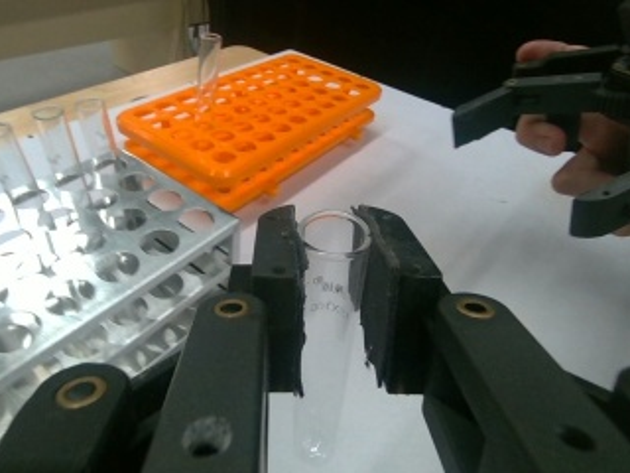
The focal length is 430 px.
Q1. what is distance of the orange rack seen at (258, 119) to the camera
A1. 36.3 cm

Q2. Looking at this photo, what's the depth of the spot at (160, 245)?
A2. 20.1 cm

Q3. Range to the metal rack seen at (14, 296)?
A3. 16.2 cm

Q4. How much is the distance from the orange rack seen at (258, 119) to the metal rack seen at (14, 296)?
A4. 24.7 cm

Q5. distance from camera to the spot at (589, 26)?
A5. 89.4 cm

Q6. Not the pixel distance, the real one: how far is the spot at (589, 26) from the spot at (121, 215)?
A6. 102.8 cm

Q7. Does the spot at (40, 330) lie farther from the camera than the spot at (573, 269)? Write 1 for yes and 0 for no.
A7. 0

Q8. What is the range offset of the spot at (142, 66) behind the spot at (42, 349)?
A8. 181.3 cm

